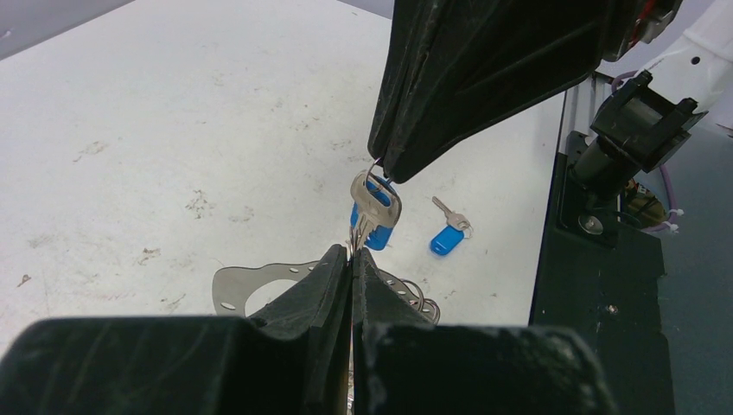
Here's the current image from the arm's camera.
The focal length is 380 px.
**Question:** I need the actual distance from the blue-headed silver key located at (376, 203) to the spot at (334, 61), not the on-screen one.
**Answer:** 0.497 m

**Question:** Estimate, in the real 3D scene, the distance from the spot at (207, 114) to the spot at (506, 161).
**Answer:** 0.394 m

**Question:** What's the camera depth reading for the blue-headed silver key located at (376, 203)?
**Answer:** 0.144 m

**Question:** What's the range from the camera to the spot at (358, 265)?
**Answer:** 0.123 m

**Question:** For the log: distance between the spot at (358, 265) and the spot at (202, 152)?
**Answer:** 0.367 m

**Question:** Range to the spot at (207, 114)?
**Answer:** 0.468 m

